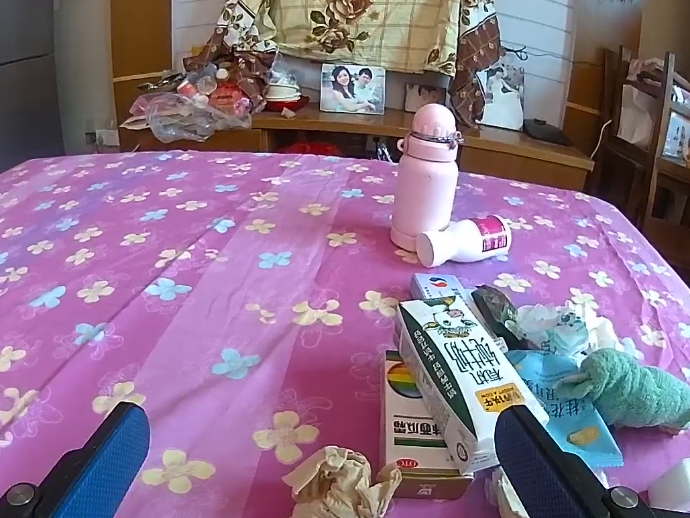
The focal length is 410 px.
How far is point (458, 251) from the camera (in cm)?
43.1
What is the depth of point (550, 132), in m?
1.440
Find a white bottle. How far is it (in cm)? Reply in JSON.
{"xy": [467, 241], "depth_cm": 42.7}
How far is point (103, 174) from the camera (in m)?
0.719
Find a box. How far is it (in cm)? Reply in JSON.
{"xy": [467, 380], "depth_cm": 21.1}
